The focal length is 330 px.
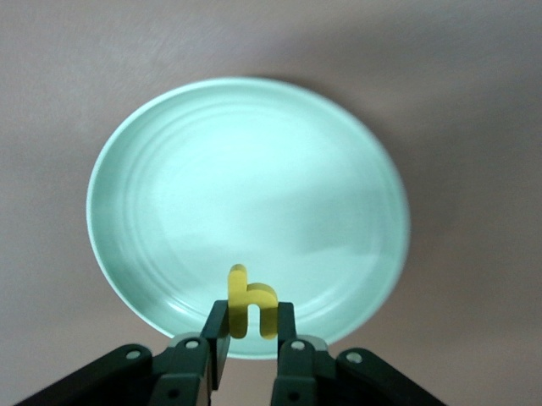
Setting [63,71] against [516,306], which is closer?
[63,71]

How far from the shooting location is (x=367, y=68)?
0.186 meters

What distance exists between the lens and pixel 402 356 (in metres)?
0.277

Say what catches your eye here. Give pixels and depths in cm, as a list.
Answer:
- green plate (169, 212): 22.4 cm

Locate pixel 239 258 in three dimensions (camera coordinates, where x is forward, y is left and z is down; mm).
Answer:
(236, 25, 37)

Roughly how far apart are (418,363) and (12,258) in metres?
0.341

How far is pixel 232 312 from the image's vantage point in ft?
0.502

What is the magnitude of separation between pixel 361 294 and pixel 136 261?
16.0cm

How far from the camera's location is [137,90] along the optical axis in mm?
196

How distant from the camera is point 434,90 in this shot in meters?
0.189

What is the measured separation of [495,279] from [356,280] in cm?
10.7

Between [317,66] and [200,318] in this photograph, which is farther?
[200,318]

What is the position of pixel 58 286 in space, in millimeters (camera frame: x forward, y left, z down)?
(261, 172, 64)

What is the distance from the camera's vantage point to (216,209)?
0.727ft

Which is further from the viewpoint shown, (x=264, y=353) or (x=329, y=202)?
(x=264, y=353)

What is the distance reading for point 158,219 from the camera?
22.7 centimetres

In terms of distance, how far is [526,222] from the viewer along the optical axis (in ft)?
0.725

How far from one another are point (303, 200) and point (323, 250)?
41 millimetres
